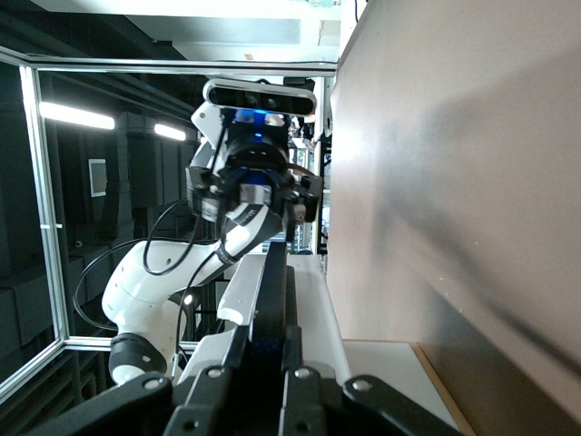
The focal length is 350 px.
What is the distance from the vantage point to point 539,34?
0.683ft

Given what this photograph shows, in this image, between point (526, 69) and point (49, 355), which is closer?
point (526, 69)

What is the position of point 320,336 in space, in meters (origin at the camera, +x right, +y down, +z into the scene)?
(0.014, 0.058, 0.175)

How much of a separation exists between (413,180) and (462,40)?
6.51 inches

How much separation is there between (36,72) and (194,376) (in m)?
1.735

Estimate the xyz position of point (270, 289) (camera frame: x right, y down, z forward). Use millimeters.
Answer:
(-12, 36, 183)

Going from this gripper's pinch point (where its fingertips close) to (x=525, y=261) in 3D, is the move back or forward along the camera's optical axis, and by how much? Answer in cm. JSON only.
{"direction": "forward", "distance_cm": 5.2}

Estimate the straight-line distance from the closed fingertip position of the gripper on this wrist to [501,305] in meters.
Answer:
0.173

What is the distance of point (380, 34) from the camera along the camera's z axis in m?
0.622

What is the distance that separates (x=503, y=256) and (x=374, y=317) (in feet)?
1.328

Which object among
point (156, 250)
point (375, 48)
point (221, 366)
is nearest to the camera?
point (221, 366)

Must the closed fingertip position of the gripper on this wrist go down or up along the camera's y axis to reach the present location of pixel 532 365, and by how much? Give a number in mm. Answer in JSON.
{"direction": "down", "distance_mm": 27}

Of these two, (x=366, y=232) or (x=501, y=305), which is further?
(x=366, y=232)

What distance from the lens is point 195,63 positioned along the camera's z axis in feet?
4.466

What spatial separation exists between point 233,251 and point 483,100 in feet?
1.247

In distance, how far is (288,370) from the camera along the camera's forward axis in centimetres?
12.2

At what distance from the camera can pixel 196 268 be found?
562mm

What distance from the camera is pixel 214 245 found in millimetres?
563

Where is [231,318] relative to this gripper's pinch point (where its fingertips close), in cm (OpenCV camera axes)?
(-2.7, 0.1, 5.2)

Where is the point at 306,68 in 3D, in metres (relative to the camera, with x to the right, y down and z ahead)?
(0.052, -0.582, 1.350)

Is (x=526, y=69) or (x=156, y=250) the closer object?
(x=526, y=69)

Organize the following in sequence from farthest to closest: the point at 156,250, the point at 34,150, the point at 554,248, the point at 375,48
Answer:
the point at 34,150 > the point at 375,48 > the point at 156,250 > the point at 554,248

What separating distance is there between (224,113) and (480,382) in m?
0.344

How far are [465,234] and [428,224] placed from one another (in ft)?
0.270

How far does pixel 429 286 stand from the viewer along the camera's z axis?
1.213 ft

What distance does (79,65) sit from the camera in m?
1.337

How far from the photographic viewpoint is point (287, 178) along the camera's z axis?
15.29 inches
